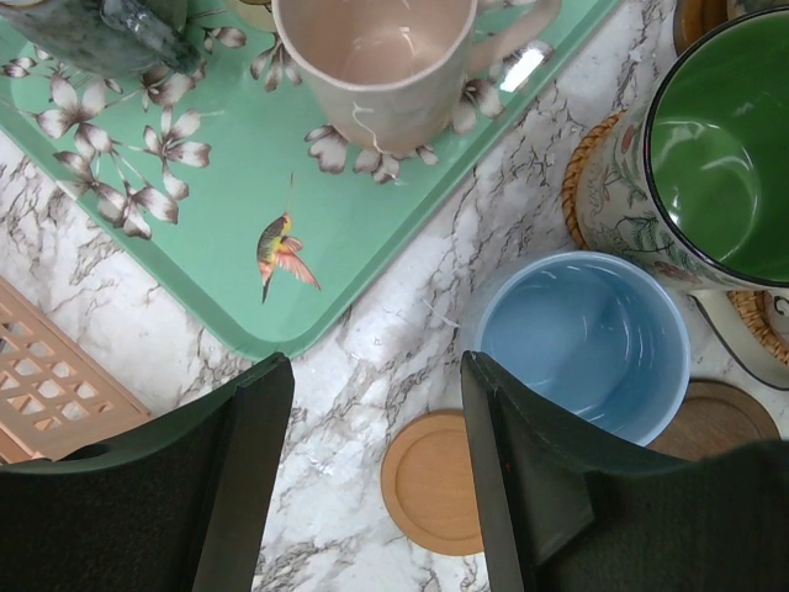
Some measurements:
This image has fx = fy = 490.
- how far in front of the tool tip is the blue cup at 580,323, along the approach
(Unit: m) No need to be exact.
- Roughly 0.09 meters.
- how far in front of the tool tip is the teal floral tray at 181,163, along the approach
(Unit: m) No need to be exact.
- Roughly 0.20 meters.
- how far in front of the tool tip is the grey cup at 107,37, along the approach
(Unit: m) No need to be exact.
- Roughly 0.20 meters.
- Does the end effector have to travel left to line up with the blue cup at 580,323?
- No
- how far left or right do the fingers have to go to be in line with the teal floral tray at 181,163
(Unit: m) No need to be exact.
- Probably 0.14 meters left.
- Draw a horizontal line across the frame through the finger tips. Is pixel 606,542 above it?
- No.
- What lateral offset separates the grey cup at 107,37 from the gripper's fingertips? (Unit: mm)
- 151 millimeters left, more or less.
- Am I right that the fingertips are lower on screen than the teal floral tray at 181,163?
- Yes.
